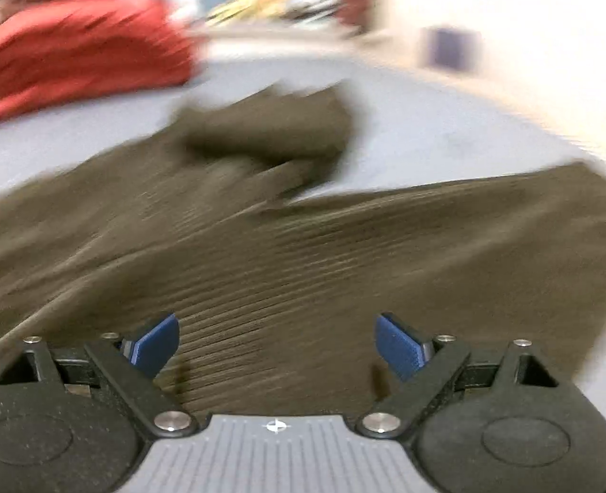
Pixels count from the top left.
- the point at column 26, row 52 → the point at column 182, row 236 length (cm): 73.5
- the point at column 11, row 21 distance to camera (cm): 51.1
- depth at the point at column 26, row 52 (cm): 53.3
